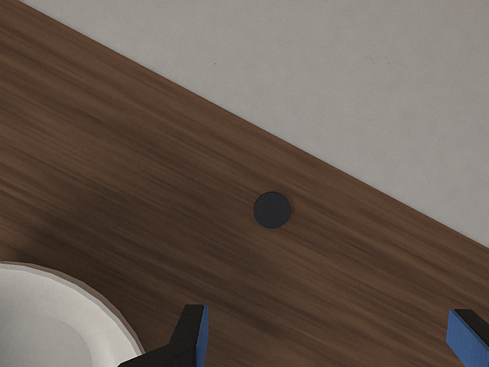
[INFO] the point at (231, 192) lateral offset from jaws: Left: 3.8 cm.
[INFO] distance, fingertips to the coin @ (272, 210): 16.2 cm.
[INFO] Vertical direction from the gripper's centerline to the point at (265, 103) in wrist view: Up.
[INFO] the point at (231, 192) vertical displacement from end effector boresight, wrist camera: Up: 0.9 cm.
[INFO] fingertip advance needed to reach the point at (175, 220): 16.2 cm.
